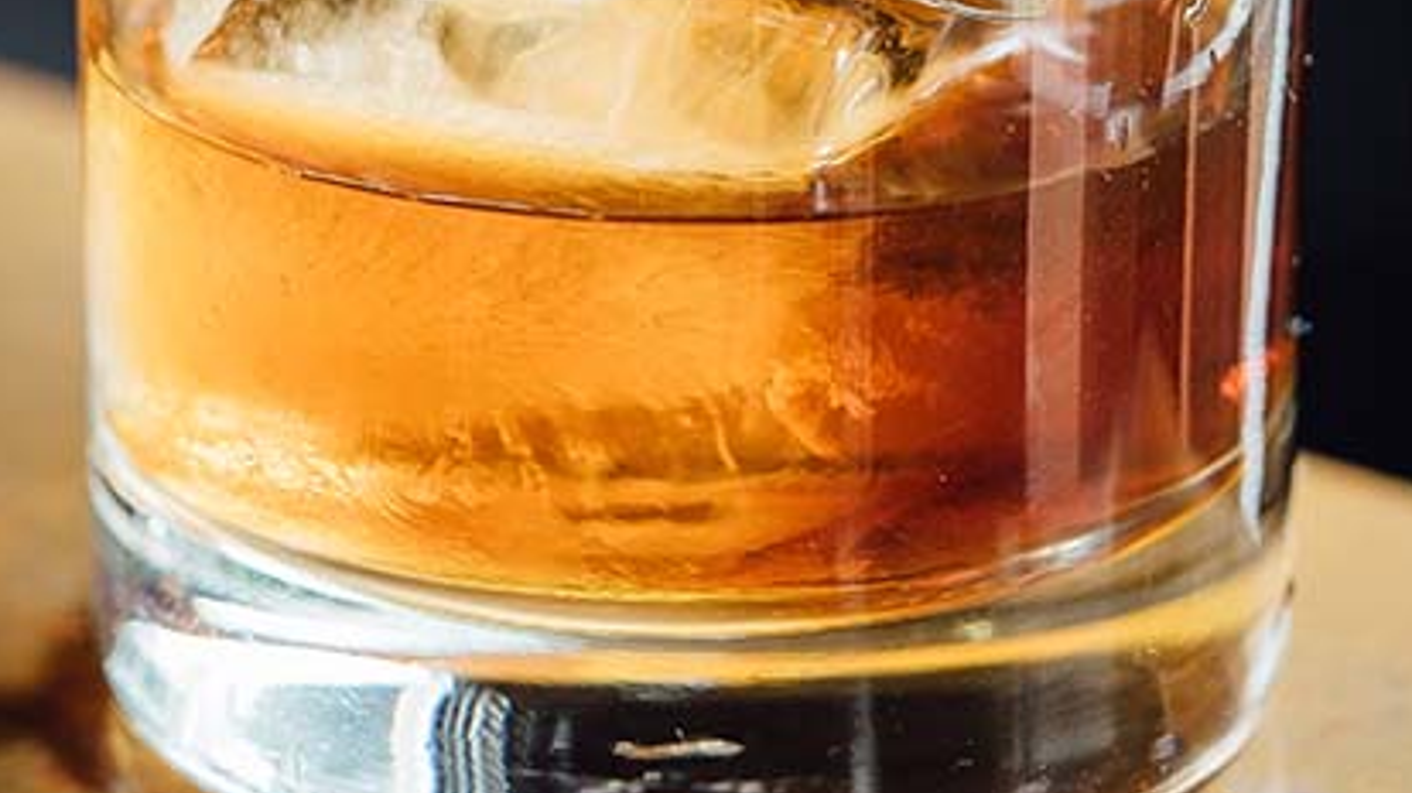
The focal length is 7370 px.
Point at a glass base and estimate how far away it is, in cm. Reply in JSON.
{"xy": [688, 709], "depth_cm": 49.7}
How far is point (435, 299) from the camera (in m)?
0.494
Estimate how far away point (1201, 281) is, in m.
0.504
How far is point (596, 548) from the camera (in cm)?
49.2
